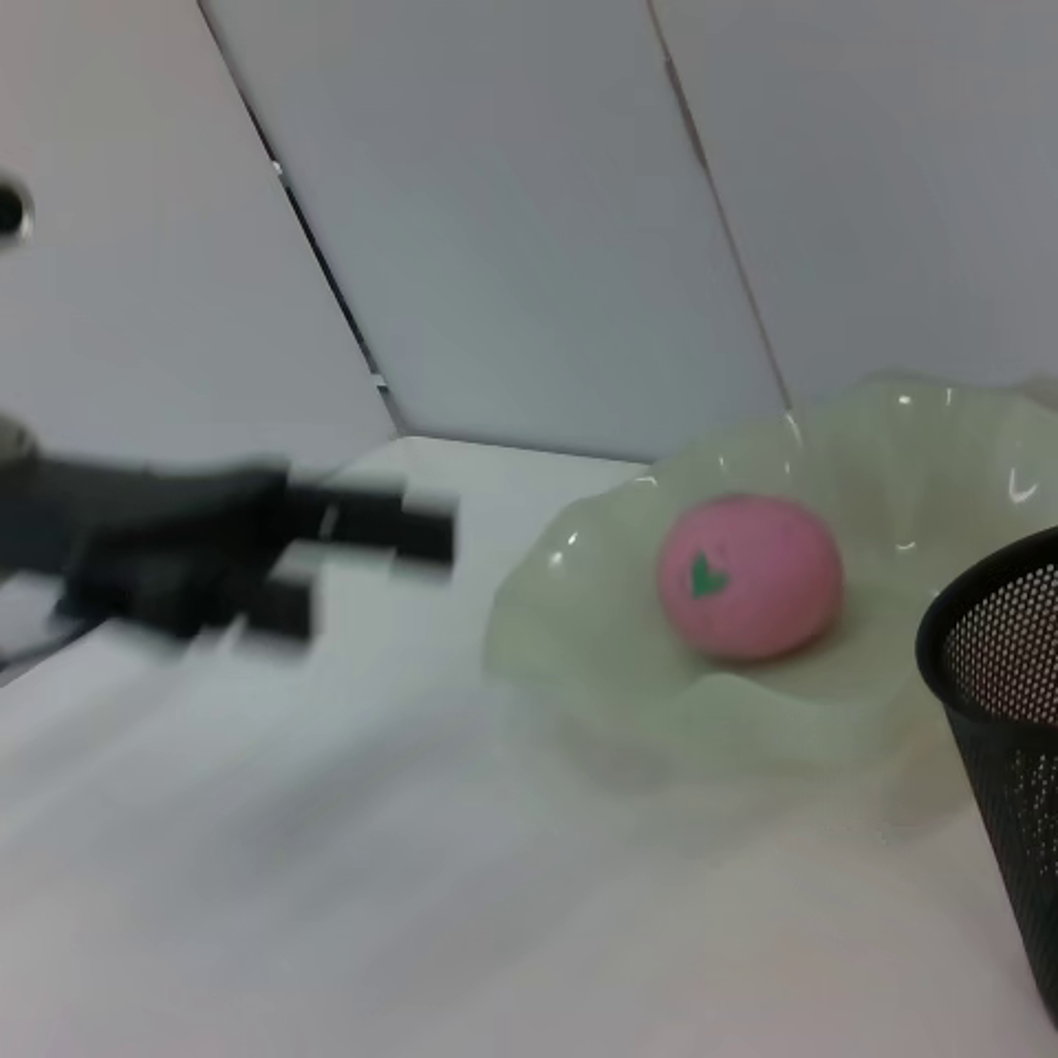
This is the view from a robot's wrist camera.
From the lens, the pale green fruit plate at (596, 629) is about 535 mm away.
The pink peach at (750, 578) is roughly 66 mm across.
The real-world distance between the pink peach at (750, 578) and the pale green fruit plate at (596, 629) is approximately 74 mm.
